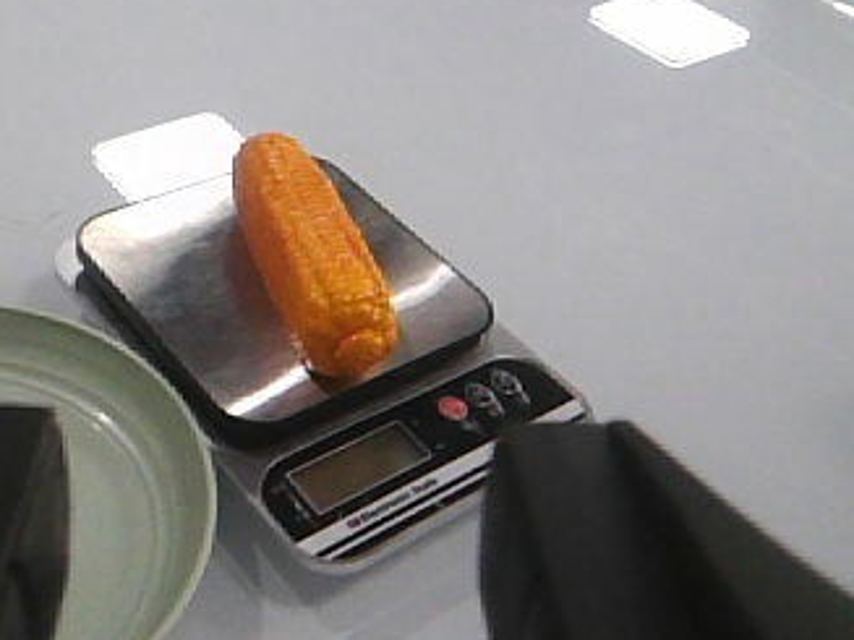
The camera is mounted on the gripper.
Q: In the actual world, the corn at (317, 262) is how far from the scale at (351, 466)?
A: 3.0 in
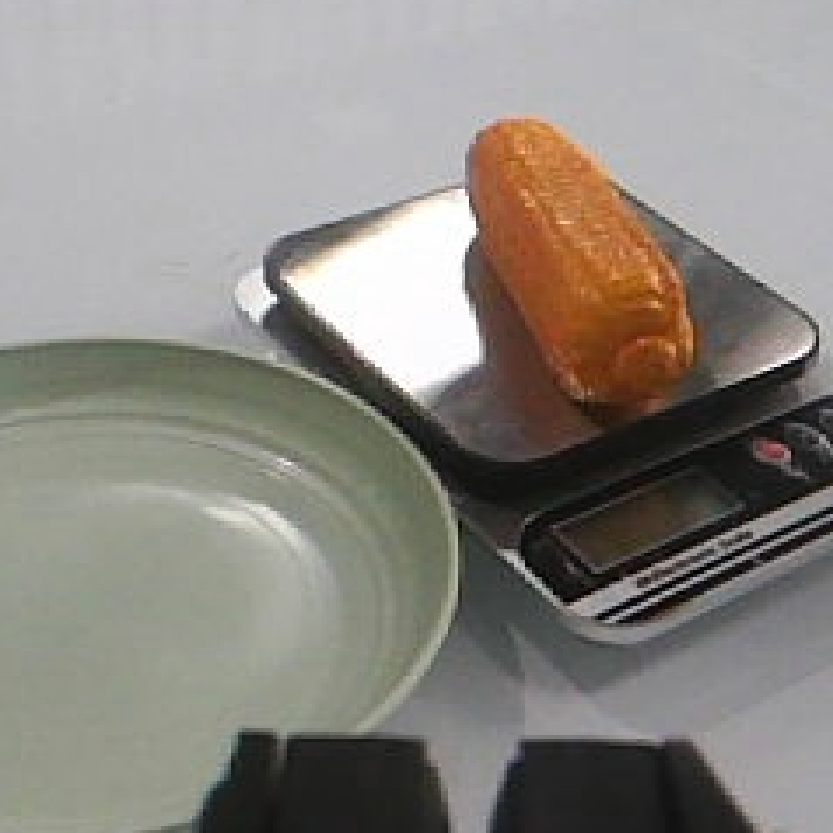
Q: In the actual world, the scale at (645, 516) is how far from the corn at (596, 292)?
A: 2.5 in
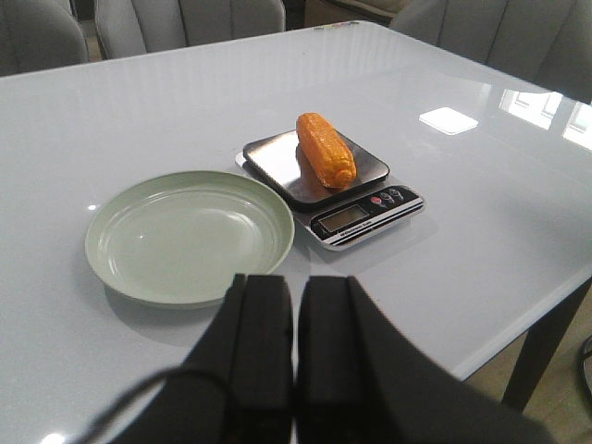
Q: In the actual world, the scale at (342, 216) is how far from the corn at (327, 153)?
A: 2.7 in
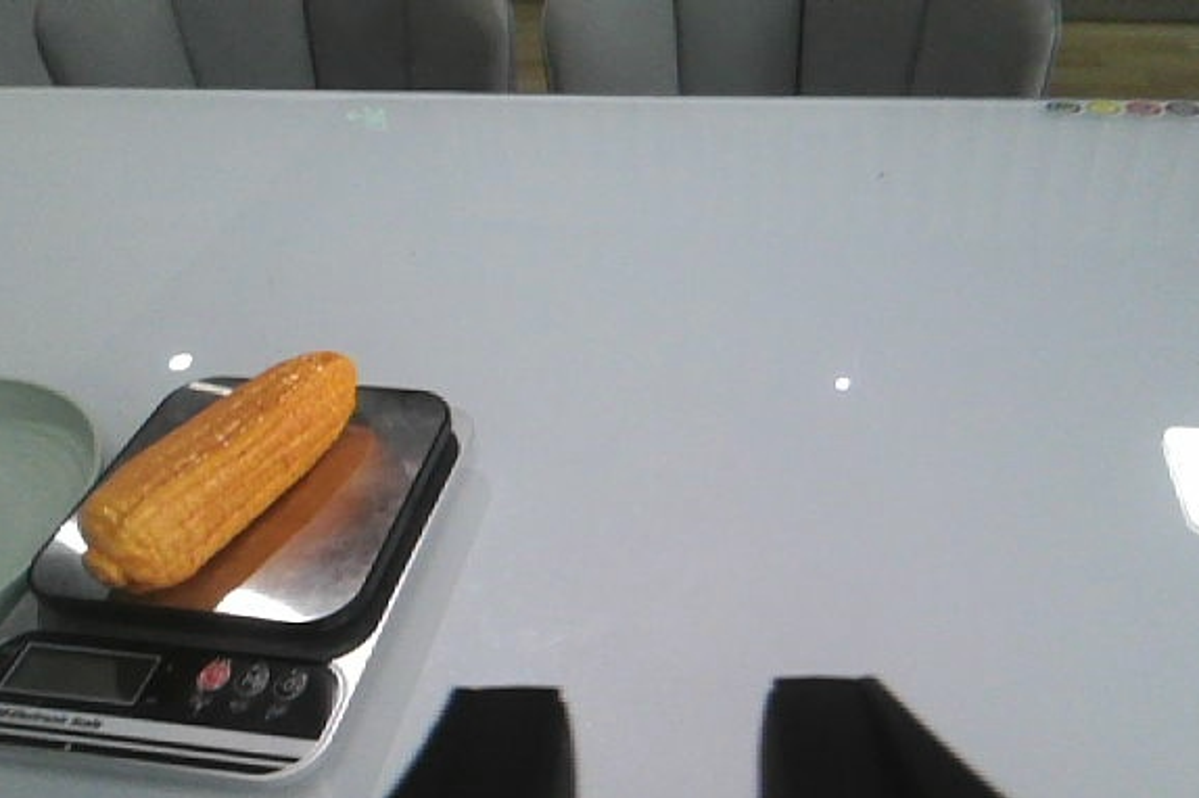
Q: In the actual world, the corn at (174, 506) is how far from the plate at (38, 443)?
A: 7.1 in
